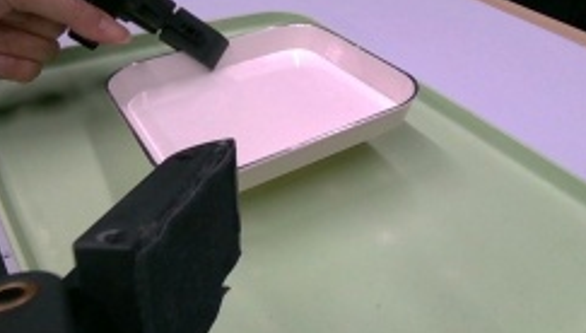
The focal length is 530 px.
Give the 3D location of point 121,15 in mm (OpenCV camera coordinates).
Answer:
(-101, -91, 329)

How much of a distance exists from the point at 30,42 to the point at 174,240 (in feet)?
0.95

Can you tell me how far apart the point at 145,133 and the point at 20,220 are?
73 mm

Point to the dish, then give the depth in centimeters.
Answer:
(261,100), 34.8 centimeters

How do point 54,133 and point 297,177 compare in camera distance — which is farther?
point 54,133

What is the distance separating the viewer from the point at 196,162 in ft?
0.29

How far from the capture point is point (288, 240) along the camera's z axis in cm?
26.7

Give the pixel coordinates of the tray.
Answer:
(447, 264)

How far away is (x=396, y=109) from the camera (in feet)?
0.96

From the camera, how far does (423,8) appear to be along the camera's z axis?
1.809 ft

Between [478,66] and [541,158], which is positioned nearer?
[541,158]

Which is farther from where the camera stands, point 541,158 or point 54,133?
point 54,133

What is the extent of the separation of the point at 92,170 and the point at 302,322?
0.506ft

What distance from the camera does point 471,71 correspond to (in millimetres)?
429

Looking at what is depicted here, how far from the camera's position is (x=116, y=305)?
0.226ft

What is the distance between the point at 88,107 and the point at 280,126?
131 millimetres

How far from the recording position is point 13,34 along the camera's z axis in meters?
0.31

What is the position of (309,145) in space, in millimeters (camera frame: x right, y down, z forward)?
(9, -11, 268)

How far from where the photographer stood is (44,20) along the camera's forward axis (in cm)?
31.7
